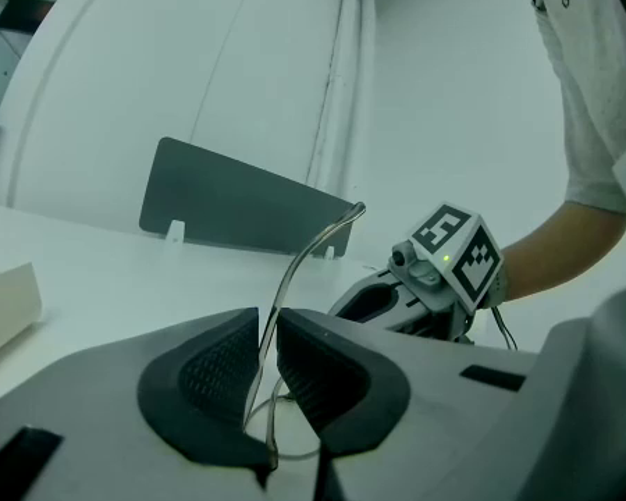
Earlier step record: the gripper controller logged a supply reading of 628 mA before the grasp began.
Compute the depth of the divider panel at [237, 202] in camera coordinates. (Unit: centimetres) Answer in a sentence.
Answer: From the look of it, the divider panel at [237, 202] is 55.8 cm from the camera.
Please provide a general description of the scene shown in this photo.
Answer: Two black, textured gripper fingers in the foreground meet around a thin, curved, translucent item above a white surface. Behind them, a dark grey rectangular panel stands on small white supports before a pale wall. On the right, a person's arm extends to a second grey device bearing black-and-white square markers.
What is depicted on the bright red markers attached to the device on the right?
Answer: The markers are black and white, not red.
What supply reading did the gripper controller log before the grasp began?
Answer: The gripper controller logged a supply reading of 628 mA.
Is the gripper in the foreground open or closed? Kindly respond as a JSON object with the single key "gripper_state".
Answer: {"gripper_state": "closed"}
